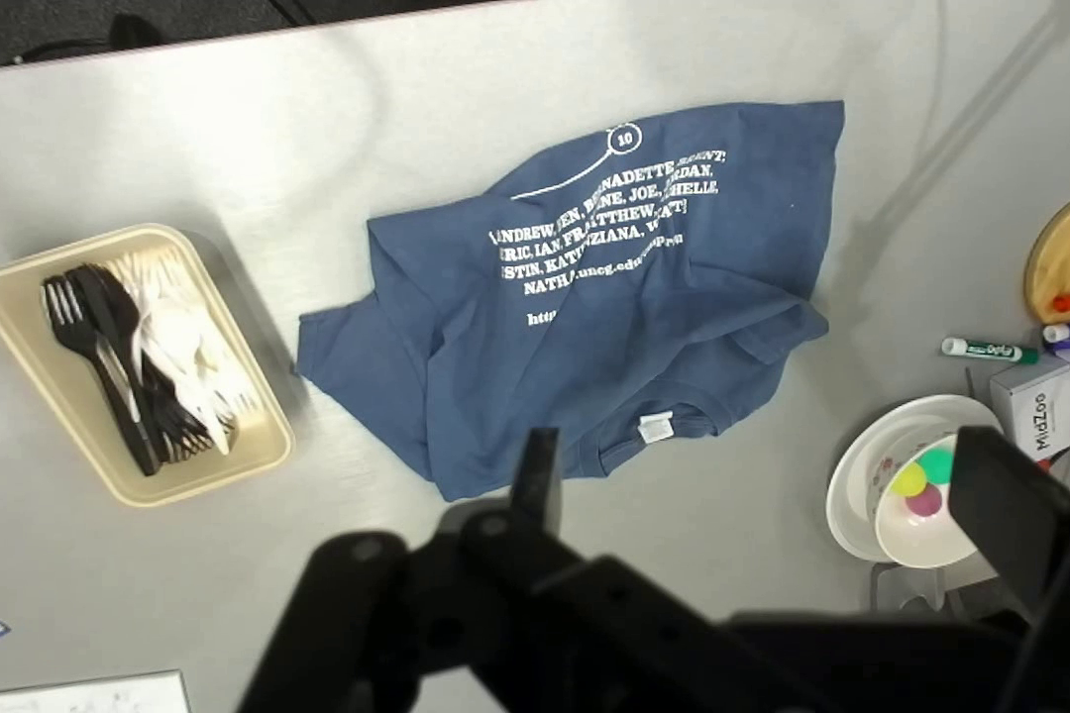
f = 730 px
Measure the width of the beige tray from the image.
16.3 centimeters
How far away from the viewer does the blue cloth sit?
66.2 centimeters
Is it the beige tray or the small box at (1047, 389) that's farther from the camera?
the small box
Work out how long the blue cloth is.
49.1 centimeters
